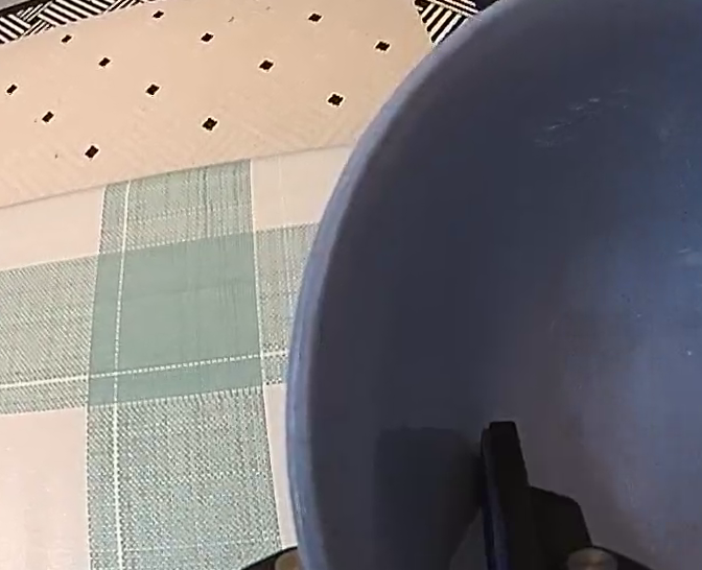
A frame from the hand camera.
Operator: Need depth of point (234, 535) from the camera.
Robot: Roughly 11.5 in
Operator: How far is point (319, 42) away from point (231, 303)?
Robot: Roughly 38.2 in
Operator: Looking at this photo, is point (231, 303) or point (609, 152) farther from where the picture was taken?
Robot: Point (231, 303)
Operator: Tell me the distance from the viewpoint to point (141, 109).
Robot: Roughly 44.7 in
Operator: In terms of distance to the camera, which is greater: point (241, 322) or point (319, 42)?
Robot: Point (319, 42)
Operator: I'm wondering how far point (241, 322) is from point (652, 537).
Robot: Roughly 10.4 in
